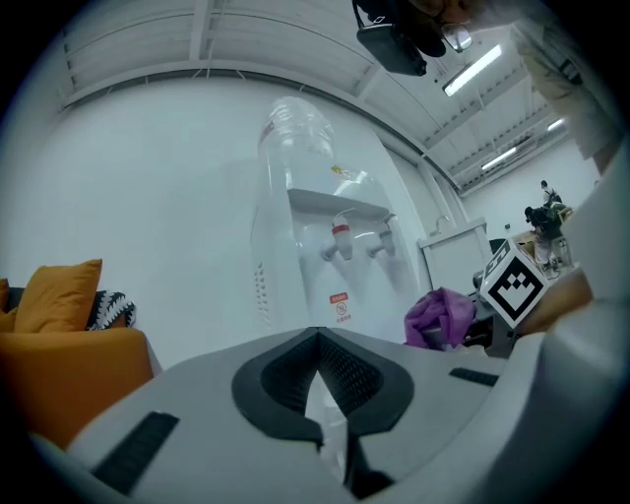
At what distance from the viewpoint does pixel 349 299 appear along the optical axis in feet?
0.749

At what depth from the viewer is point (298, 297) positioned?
0.162m

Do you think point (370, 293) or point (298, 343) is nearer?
point (298, 343)

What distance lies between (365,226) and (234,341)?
476mm

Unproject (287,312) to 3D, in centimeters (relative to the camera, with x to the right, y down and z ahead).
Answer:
(-2.9, 6.5, 15.3)

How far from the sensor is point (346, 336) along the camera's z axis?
9.3 centimetres

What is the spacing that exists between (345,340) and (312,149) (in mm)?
424

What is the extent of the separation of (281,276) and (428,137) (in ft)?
12.749

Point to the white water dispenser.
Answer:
[330, 257]

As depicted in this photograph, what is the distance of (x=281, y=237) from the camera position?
173mm

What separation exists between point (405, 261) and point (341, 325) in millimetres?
218

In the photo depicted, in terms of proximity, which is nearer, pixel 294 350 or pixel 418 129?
pixel 294 350

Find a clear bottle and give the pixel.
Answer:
[296,129]

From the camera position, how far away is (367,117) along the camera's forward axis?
5.785 ft

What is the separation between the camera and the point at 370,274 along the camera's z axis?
26.8 centimetres

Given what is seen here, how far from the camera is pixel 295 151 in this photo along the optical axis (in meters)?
0.233

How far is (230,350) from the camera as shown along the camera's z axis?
0.229ft

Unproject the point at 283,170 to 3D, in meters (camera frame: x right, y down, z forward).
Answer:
(-0.047, -0.121, 0.201)
